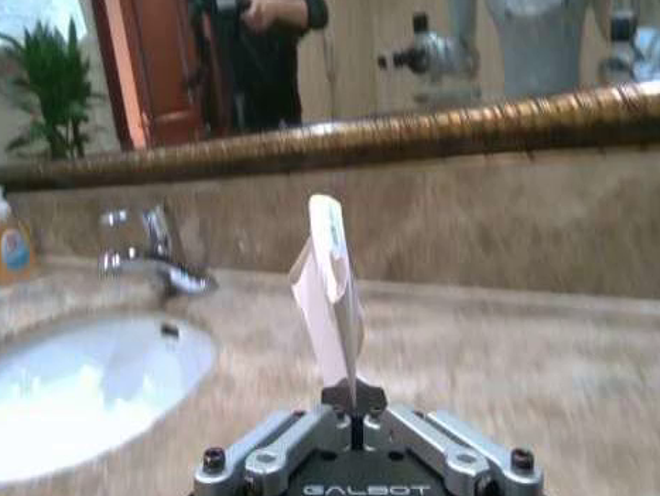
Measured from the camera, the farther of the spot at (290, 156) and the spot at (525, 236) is the spot at (290, 156).
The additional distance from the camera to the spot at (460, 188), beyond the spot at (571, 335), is 11 cm.
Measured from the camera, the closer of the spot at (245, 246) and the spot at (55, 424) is the spot at (55, 424).
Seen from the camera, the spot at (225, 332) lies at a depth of 62 cm.
